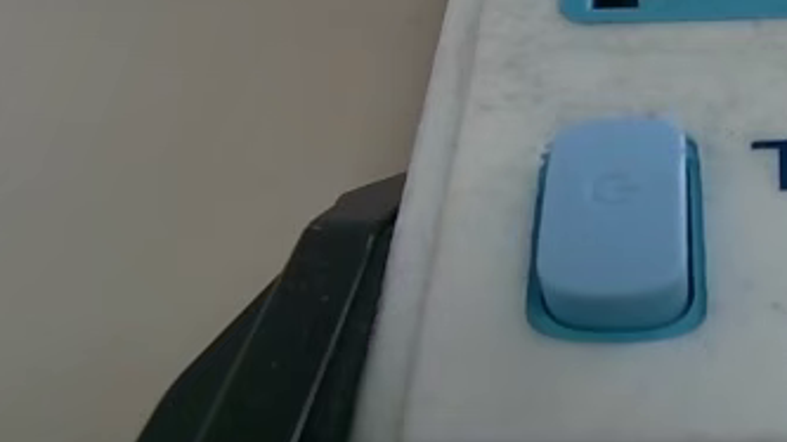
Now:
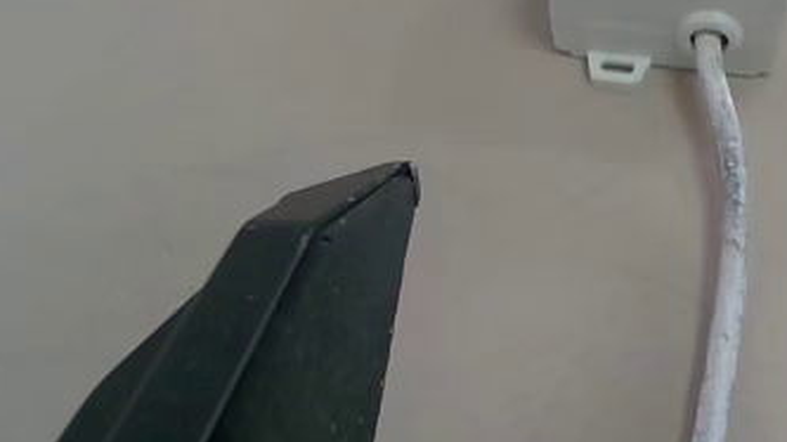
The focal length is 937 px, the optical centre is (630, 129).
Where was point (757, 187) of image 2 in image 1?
out of view
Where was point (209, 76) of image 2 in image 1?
out of view
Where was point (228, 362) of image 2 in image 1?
on the gripper
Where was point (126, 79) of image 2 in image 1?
out of view
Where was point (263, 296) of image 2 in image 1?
on the gripper
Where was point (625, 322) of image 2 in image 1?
out of view
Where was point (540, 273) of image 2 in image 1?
out of view
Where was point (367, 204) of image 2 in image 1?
on the gripper
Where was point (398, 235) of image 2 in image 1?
on the gripper
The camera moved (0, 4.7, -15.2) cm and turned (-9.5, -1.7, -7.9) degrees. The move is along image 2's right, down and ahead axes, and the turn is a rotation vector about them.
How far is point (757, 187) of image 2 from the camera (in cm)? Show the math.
In image 1: out of view, so can't triangulate
Depth by eye ≈ 22.5 cm
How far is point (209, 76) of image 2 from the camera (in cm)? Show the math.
In image 1: out of view, so can't triangulate
Depth by eye ≈ 24.5 cm
